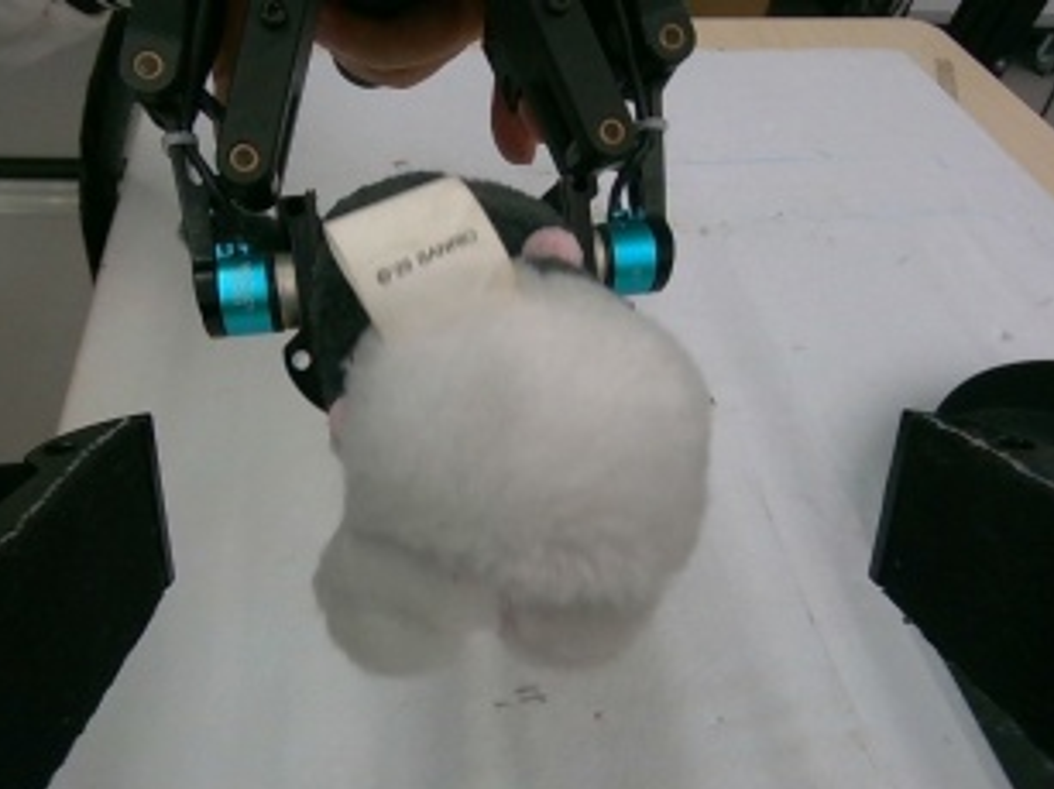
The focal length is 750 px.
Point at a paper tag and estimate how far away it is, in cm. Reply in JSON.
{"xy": [420, 255], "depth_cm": 8.5}
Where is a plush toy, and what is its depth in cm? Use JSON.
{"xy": [516, 420], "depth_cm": 8.0}
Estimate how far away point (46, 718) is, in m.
0.07
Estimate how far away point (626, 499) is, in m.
0.08
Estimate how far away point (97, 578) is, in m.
0.07
